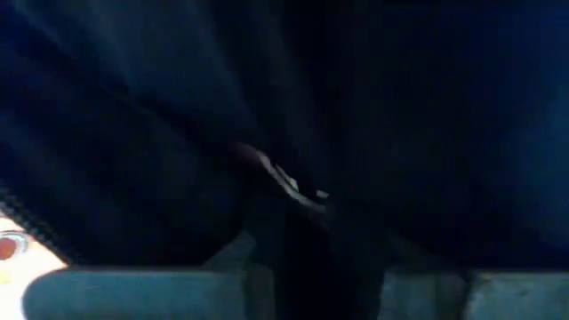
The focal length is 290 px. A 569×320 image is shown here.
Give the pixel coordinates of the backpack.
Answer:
[324,240]

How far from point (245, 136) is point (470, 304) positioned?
0.081 metres

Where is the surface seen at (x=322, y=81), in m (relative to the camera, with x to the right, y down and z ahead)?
(0.012, -0.025, 0.090)

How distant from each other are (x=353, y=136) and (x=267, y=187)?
0.036m

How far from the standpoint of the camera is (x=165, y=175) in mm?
105

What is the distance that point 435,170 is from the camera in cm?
9.9

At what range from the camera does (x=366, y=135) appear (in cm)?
9.6

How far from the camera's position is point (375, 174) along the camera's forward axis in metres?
0.099

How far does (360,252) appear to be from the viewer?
7.1 cm

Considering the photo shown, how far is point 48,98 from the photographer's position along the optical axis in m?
0.097

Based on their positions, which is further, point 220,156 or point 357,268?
point 220,156

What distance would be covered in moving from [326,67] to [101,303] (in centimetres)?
7.9

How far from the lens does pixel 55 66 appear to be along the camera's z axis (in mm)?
99

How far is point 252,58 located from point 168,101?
1.39 inches

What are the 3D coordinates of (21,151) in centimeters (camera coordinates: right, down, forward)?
(-8.5, -0.3, 9.2)

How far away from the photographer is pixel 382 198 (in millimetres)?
101
